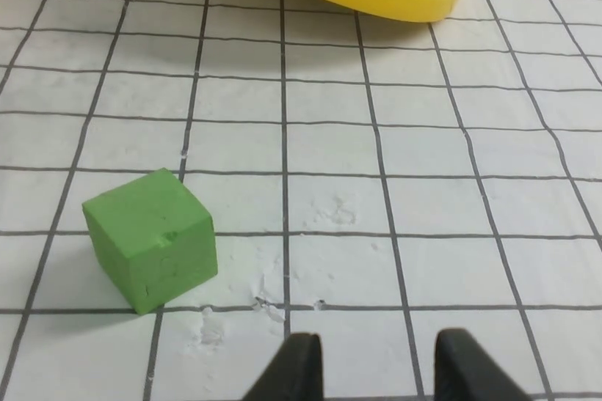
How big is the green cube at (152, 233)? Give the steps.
Actual size ≈ 4.6 cm
Edge pixels: (127, 183), (182, 293)
Size in the image = √((182 − 127)² + (293 − 183)²) = 123 px
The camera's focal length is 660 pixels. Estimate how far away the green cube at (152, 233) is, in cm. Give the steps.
Depth = focal length × actual size ÷ size in the image = 660 × 4.6 ÷ 123 = 24.7 cm
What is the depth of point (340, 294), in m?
0.266
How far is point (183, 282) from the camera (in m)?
0.253
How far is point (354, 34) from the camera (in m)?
0.413
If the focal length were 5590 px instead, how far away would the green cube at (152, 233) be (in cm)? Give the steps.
Depth = focal length × actual size ÷ size in the image = 5590 × 4.6 ÷ 123 = 209.1 cm
